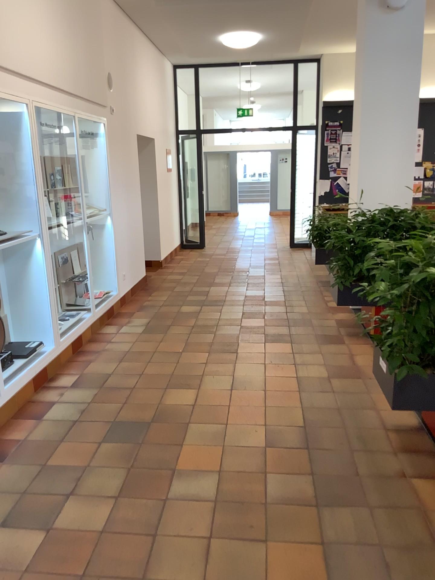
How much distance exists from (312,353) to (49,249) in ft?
7.91

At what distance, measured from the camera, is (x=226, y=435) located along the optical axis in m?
2.99

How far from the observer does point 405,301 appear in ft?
8.39

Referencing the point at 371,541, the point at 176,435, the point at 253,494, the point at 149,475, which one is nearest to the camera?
the point at 371,541

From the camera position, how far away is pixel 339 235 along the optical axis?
15.3 ft

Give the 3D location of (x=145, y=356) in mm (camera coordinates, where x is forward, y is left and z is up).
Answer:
(4297, 644, -648)

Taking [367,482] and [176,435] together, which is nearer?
[367,482]

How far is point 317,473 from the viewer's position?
2596mm

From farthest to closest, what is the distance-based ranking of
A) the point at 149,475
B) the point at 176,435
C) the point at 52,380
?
the point at 52,380, the point at 176,435, the point at 149,475

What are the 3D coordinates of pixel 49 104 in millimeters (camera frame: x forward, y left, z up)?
(3826, 1335, 1437)

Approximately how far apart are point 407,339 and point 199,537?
1404 millimetres

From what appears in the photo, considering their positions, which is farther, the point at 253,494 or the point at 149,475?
the point at 149,475

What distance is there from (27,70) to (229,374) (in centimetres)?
274

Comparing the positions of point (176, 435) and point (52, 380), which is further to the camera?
point (52, 380)

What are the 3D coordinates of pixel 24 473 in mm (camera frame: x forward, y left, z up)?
(2646, 1061, -1052)

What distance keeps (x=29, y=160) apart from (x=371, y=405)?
3.17m

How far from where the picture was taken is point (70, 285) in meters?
4.43

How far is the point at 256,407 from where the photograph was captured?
3324 mm

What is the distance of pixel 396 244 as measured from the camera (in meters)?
2.65

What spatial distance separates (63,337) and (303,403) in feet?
7.10

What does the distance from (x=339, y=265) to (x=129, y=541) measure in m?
3.25

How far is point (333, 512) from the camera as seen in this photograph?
2.30 m

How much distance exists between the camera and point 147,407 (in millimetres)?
3355
